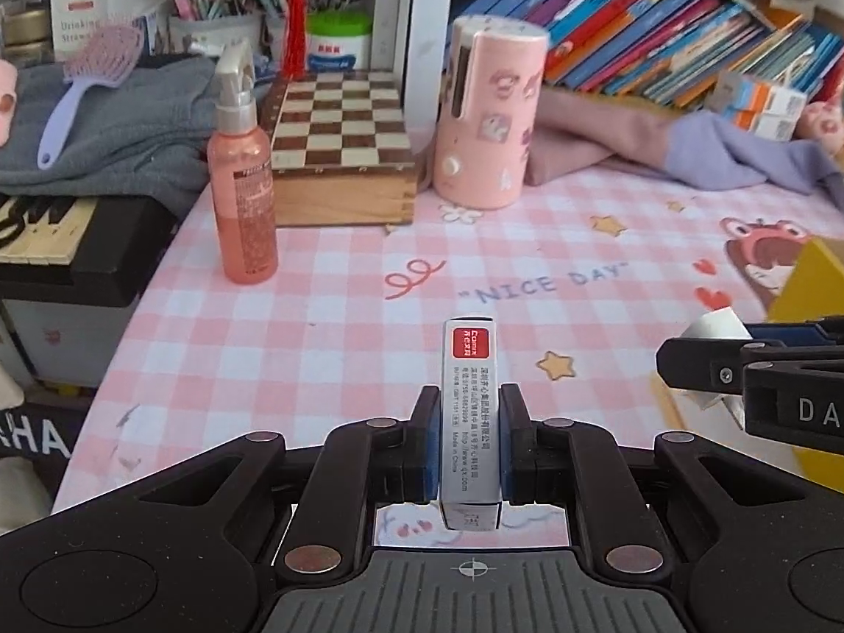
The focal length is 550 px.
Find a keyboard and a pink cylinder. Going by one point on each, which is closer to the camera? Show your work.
Keyboard: at (47, 229), depth ≈ 36.5 cm
Pink cylinder: at (489, 111), depth ≈ 44.3 cm
Depths: 36.5 < 44.3
Answer: keyboard
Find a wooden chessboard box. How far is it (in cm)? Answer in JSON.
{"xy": [342, 147], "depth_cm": 45.9}
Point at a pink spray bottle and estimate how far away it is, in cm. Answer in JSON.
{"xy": [244, 193], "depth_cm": 33.1}
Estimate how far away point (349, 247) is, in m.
0.43
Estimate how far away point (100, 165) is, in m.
0.40
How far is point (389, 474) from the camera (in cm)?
9.6
